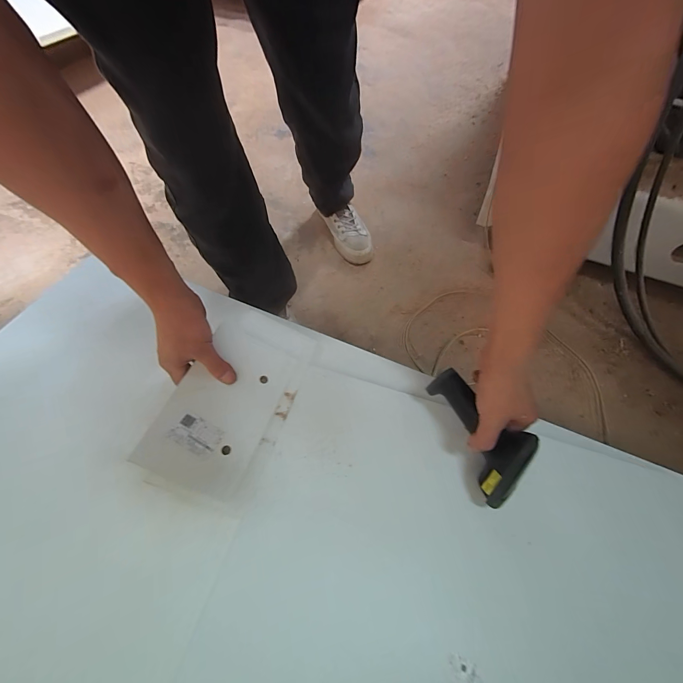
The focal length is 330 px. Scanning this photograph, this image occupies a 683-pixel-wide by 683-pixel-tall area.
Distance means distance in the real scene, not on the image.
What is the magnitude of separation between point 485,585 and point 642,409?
0.53m

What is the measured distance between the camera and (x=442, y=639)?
47.9 centimetres

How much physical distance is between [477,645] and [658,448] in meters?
0.51

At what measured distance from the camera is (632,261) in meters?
0.71

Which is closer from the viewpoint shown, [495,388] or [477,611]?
[495,388]

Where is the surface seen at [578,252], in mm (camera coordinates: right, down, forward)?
(191, -72, 264)

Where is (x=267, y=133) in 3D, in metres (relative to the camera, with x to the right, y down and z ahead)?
(-0.277, -0.776, 1.218)

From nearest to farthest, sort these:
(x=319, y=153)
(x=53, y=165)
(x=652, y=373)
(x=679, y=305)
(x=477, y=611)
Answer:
(x=53, y=165)
(x=477, y=611)
(x=319, y=153)
(x=652, y=373)
(x=679, y=305)

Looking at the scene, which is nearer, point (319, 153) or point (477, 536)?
point (477, 536)

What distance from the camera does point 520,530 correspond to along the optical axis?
1.610 ft

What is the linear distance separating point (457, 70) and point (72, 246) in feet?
6.47

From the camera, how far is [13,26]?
0.23 m

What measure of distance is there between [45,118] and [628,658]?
789 millimetres

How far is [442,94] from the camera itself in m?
1.54

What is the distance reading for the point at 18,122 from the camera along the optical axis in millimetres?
243

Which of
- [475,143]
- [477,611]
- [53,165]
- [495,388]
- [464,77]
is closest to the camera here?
[53,165]

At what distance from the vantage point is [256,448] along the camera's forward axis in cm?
42.9

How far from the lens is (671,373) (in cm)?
74.1

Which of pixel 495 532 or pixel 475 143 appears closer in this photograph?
pixel 495 532

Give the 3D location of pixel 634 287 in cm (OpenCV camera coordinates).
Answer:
(66.1, -12.2, 73.7)

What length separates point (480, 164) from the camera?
1226 millimetres

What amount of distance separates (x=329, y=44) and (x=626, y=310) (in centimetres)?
79.2

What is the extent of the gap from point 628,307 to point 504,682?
73.3cm
